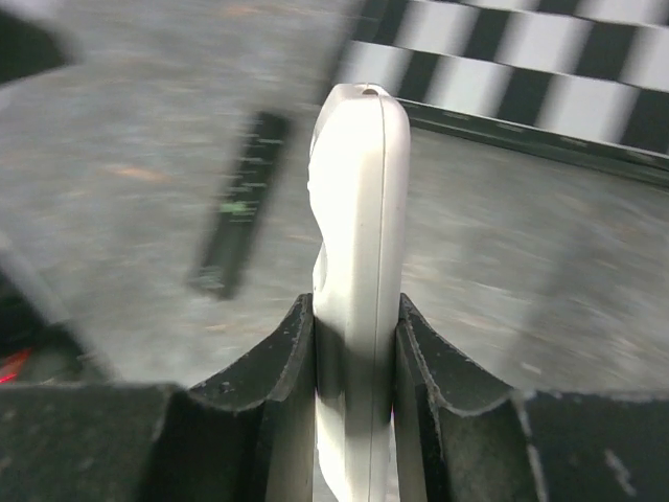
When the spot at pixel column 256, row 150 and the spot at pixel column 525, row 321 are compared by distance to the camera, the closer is the spot at pixel column 525, row 321.
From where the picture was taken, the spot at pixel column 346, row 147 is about 97 millimetres away.
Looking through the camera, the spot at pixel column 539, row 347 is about 264 millimetres away.
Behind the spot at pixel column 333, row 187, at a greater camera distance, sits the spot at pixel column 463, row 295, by 186 millimetres.
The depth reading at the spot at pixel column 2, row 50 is 201 millimetres.
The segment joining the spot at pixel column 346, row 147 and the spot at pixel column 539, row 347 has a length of 222 millimetres.
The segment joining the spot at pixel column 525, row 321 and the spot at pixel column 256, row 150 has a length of 234 millimetres.
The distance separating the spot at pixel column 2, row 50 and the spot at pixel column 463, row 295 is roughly 267 millimetres.
